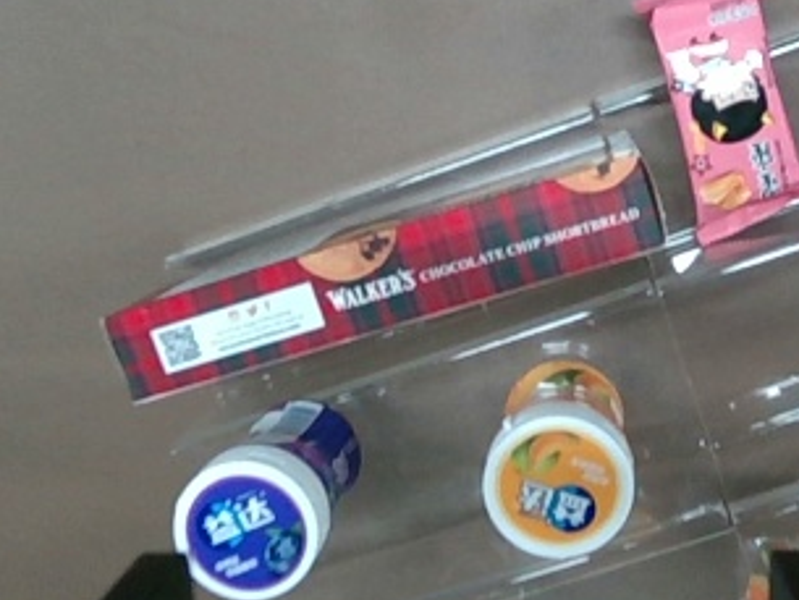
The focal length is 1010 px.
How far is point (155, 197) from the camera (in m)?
0.531
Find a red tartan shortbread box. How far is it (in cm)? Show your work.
Position in the image: (412, 268)
Endpoints: (116, 354), (654, 195)
Span in the image = sqrt((654 - 116)^2 + (354 - 195)^2) = 561 px
True span ≈ 23.5 cm
Depth = focal length * true span / span in the image = 1010 * 23.5 / 561 = 42.3 cm
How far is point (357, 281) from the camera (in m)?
0.416
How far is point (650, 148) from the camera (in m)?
0.510
